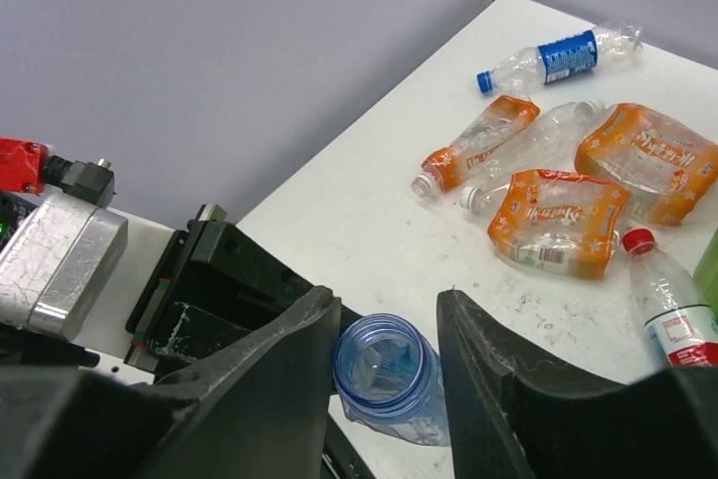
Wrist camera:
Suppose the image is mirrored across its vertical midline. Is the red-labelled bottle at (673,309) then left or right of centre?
Left.
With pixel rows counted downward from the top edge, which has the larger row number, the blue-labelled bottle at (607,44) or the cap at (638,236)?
The cap.
